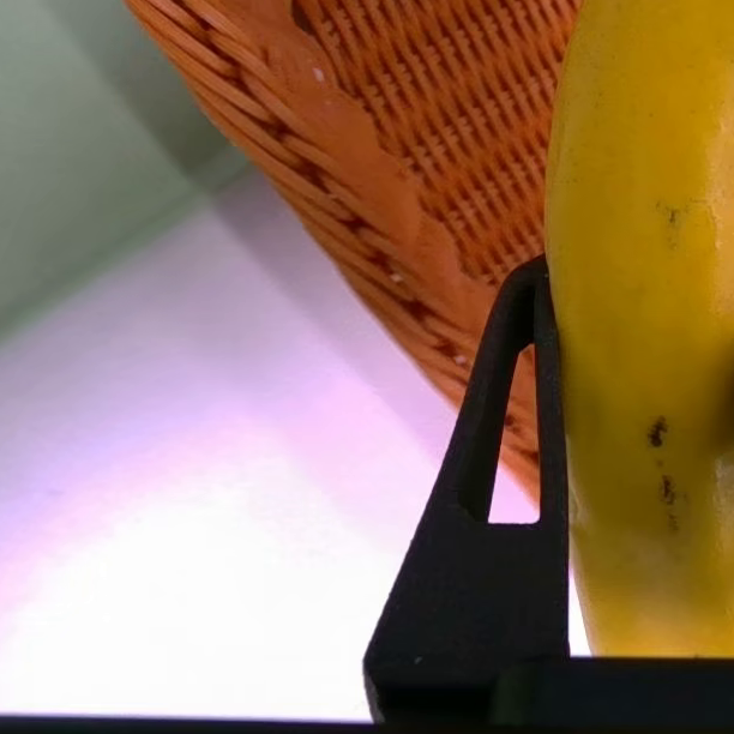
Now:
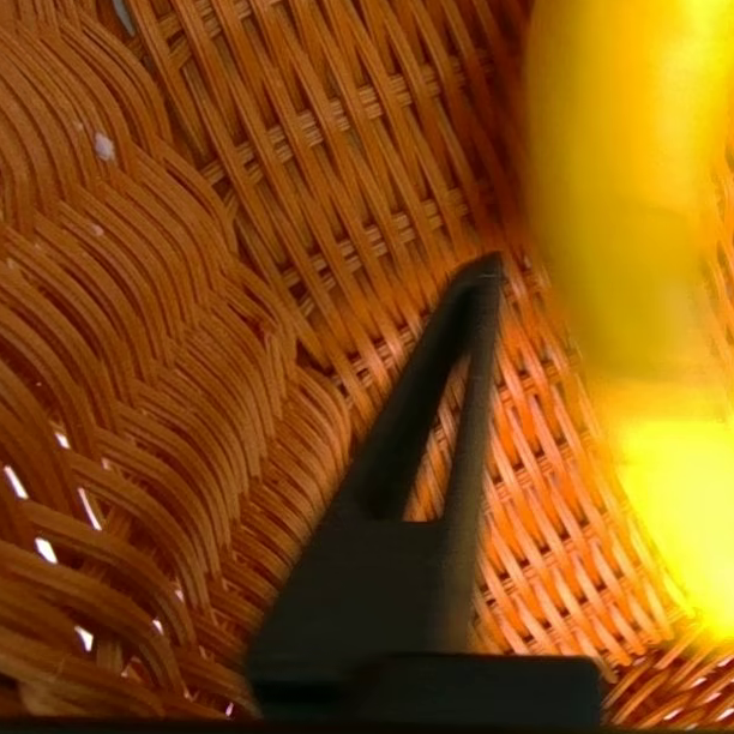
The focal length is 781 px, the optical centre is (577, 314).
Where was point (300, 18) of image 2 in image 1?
[390, 13]
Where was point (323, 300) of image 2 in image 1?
[429, 174]
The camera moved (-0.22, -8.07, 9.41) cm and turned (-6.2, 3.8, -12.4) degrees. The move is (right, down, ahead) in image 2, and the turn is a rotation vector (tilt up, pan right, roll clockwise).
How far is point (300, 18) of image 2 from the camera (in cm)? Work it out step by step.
Same point in image 1: (390, 13)
Lens distortion: small
With the camera's turn undone = (390, 13) rotated by (6.2, -3.8, 12.4) degrees = (407, -136)
Parallax in y = -136 - 18 = -154 px
Pixels from centre = -136 - 314 = -450 px
Depth = (focal length · move down - pixels from centre · move ahead) / parallax = (781 · (-8.07) - (-450) · 9.41) / (-154) = (-6302.67 - (-4234.5)) / (-154) = -2068.17 / (-154) = 13.4 cm
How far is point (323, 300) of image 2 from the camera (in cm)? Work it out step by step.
Same point in image 1: (429, 174)
Lens distortion: small
With the camera's turn undone = (429, 174) rotated by (6.2, -3.8, 12.4) degrees = (415, 47)
Parallax in y = 47 - 300 = -253 px
Pixels from centre = 47 - 314 = -267 px
Depth = (focal length · move down - pixels from centre · move ahead) / parallax = (781 · (-8.07) - (-267) · 9.41) / (-253) = (-6302.67 - (-2512.47)) / (-253) = -3790.2 / (-253) = 15.0 cm
